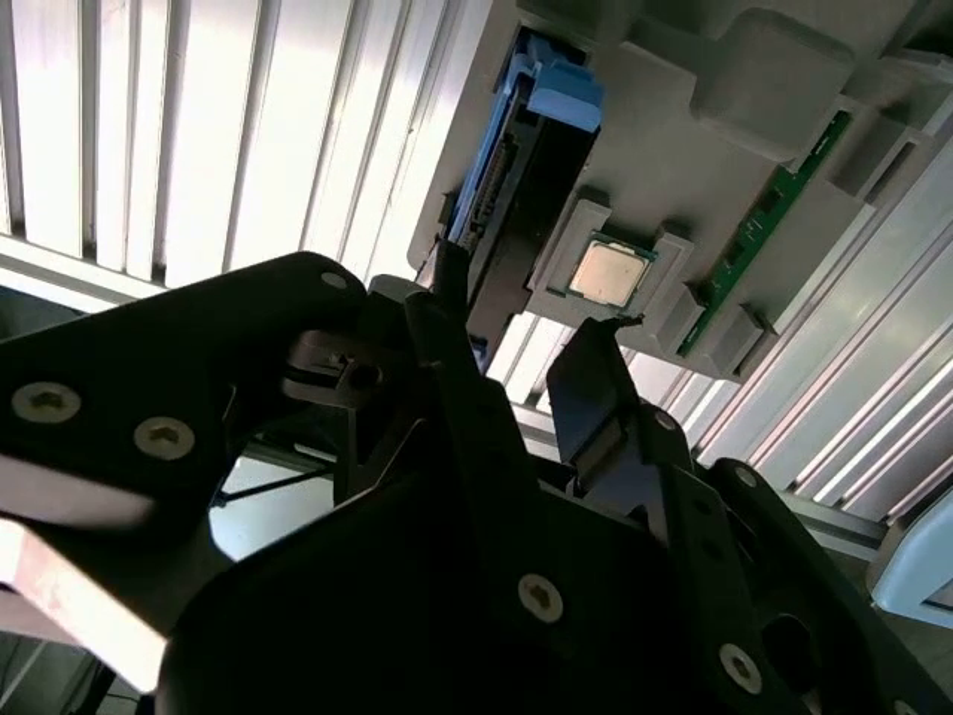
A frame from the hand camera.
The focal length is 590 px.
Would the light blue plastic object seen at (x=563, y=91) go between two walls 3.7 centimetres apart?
Yes
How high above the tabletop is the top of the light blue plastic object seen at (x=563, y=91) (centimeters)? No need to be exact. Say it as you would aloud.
Sixteen centimetres
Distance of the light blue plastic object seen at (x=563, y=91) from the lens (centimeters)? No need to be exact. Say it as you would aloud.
Thirteen centimetres
